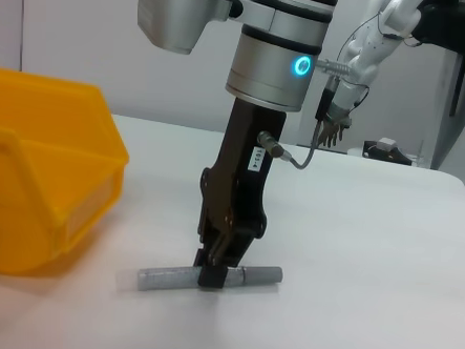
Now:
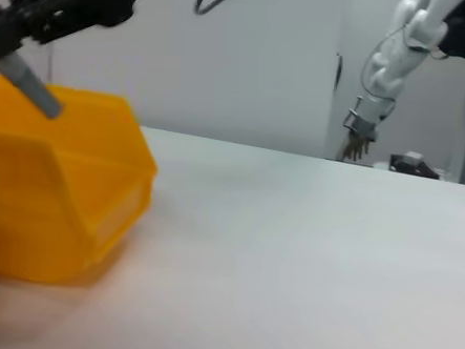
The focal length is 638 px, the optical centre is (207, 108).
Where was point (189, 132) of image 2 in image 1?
[163, 120]
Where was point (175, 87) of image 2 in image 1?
[149, 75]
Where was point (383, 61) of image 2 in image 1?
[358, 48]
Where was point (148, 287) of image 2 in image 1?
[119, 277]
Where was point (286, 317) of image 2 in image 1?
[256, 305]
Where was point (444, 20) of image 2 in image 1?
[418, 7]
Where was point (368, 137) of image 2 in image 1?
[343, 123]
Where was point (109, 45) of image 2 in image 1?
[81, 32]
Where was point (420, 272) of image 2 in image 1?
[390, 259]
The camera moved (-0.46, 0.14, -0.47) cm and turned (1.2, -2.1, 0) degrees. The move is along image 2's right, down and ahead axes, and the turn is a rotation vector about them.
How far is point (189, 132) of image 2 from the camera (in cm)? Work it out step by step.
In image 1: (163, 120)
Lens distortion: small
Corrected for the turn = (163, 120) rotated by (-1.2, 2.1, 0) degrees = (186, 133)
Parallax in x = 186 - 189 = -3 px, too small to triangulate
Depth by eye ≈ 91.2 cm
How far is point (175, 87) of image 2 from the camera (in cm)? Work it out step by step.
In image 1: (149, 75)
Lens distortion: small
Corrected for the turn = (149, 75) rotated by (-1.2, 2.1, 0) degrees = (173, 88)
Parallax in x = 173 - 175 = -2 px, too small to triangulate
Depth by eye ≈ 89.7 cm
